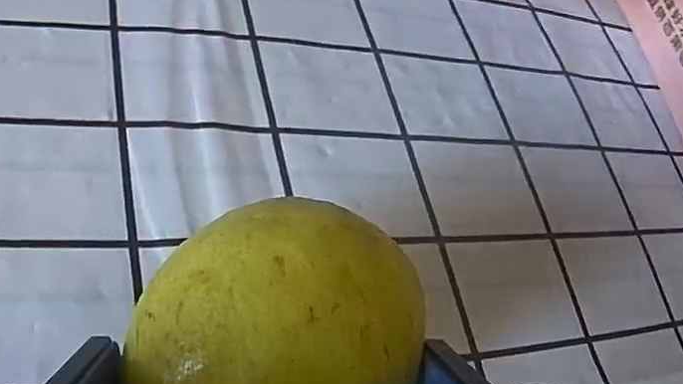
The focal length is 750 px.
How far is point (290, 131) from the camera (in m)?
0.233
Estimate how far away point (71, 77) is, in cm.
21.8
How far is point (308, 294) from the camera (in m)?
0.120
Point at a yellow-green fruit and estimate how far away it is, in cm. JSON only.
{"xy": [273, 340], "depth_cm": 11.8}
